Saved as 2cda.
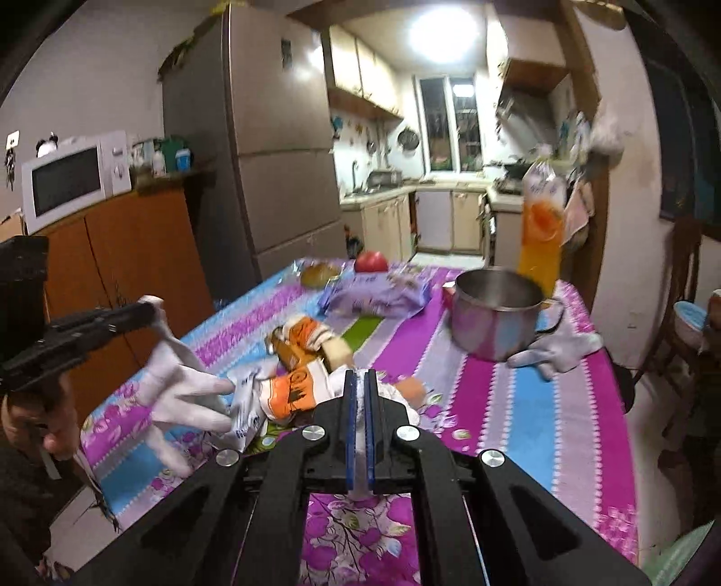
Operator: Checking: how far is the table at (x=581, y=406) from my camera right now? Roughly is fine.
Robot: That's 25 cm.
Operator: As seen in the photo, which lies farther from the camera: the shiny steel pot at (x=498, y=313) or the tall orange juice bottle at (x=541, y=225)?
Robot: Probably the tall orange juice bottle.
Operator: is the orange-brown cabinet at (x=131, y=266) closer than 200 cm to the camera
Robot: Yes.
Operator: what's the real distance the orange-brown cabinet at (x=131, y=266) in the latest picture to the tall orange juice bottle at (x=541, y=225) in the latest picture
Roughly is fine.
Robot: I'd say 109 cm.
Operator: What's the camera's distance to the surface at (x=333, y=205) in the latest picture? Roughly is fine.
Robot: Around 121 cm.
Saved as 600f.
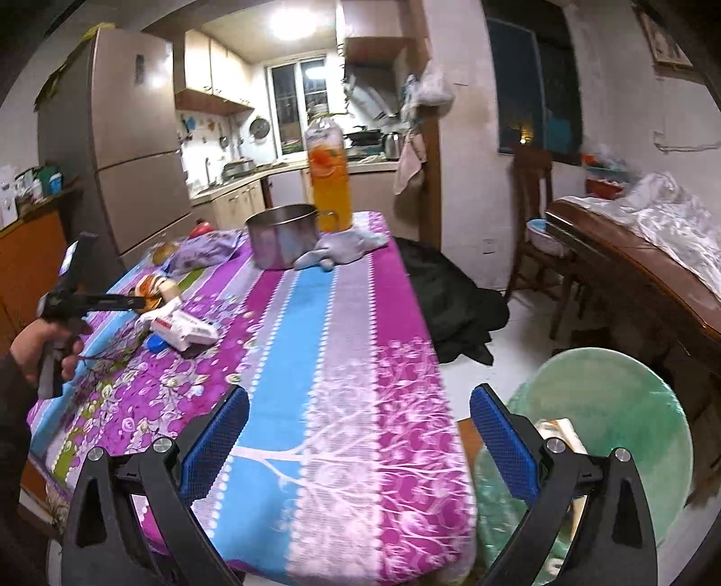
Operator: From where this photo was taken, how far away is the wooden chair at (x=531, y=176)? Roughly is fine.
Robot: The camera is 121 cm from the wooden chair at (x=531, y=176).
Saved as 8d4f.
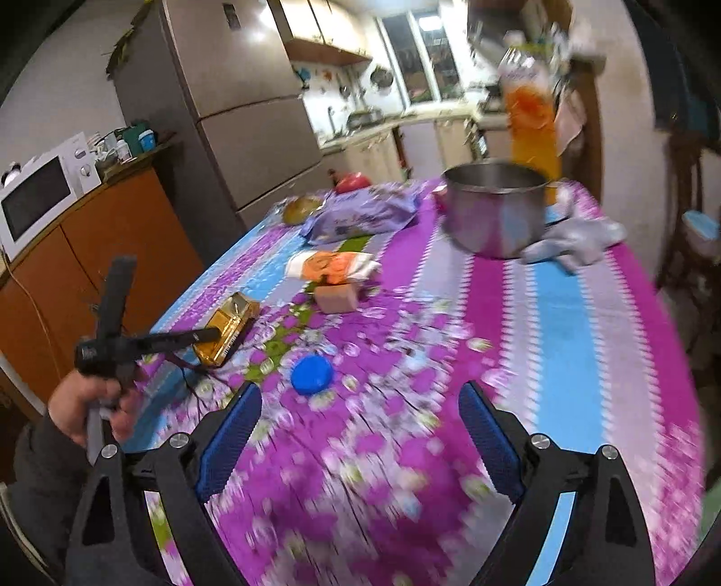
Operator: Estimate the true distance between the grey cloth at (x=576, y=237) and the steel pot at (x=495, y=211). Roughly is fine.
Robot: It's about 10 cm.
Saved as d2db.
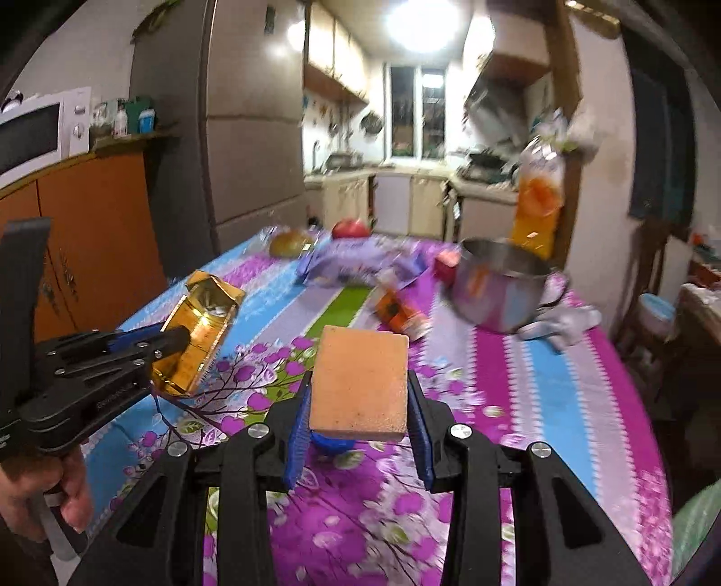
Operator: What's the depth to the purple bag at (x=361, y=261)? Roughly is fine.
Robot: Somewhere near 39 cm.
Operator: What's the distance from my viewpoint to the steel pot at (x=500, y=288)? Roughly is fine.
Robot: Roughly 30 cm.
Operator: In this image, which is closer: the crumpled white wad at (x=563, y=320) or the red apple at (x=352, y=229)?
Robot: The crumpled white wad is closer to the camera.
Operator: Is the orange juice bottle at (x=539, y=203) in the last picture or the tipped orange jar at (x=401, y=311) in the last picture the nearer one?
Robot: The tipped orange jar is closer to the camera.
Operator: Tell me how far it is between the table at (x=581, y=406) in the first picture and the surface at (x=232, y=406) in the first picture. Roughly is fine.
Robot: My estimate is 42 cm.
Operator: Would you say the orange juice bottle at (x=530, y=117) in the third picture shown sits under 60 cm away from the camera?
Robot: Yes.
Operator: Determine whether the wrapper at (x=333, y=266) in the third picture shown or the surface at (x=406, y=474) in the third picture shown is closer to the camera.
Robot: It looks like the surface at (x=406, y=474) in the third picture shown is nearer.
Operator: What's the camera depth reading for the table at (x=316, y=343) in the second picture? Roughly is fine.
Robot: It's roughly 30 cm from the lens.
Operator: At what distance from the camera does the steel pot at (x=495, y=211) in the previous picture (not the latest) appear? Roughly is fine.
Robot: It's about 26 cm away.
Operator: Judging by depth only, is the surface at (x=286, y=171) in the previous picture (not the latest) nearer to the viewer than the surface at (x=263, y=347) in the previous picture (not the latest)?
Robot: No.
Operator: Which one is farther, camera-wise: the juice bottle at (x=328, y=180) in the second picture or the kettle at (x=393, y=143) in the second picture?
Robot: I think the kettle.
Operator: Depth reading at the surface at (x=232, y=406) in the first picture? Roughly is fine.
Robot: 28 cm from the camera.
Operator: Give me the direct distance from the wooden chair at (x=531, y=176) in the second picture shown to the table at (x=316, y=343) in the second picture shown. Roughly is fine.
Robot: Looks like 156 cm.
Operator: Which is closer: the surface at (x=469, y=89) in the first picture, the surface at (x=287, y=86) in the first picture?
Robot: The surface at (x=287, y=86) in the first picture is closer.
